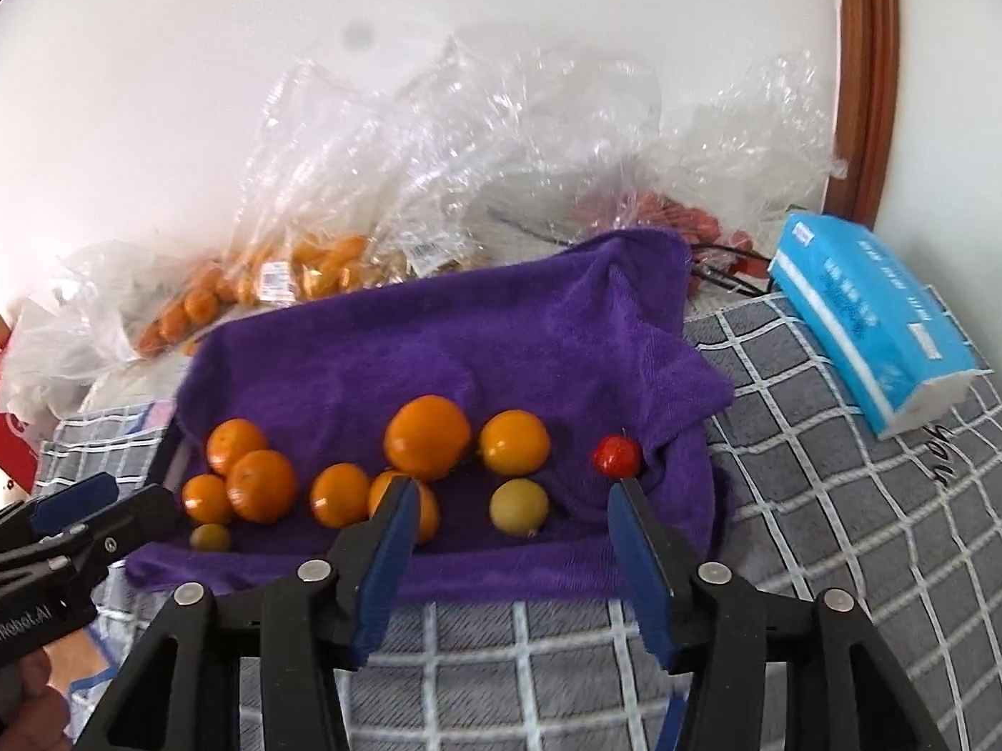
Pulling the blue tissue pack at pixel (x=877, y=354) toward the side edge of the photo it's farthest from: left or right?
A: right
B: left
B

If a sideways scanning beam hits the blue tissue pack at pixel (x=877, y=354) after the small red fruit at pixel (x=614, y=457), is it travelling toward the right or left?
A: left
B: right
B

